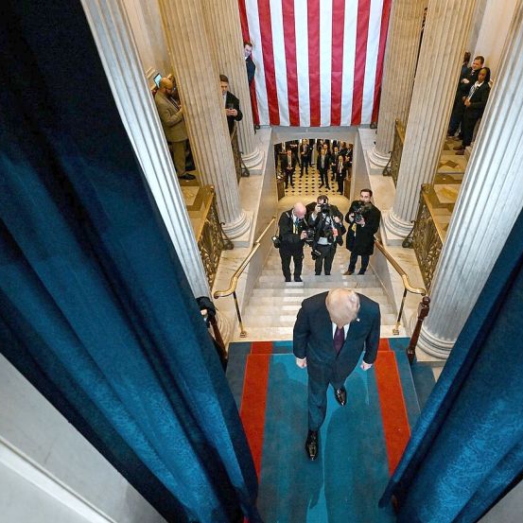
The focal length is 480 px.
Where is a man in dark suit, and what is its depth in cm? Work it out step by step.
Position in the image: (332, 347)
Edge pixels: (309, 459), (347, 288)
Span in the image = √((347 − 309)² + (459 − 288)²) = 175 px
True span ≈ 148.8 cm
Depth = focal length × true span / span in the image = 480 × 148.8 / 175 = 408.1 cm
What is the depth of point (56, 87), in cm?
192.6
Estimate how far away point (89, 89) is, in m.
1.97
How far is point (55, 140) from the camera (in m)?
1.99
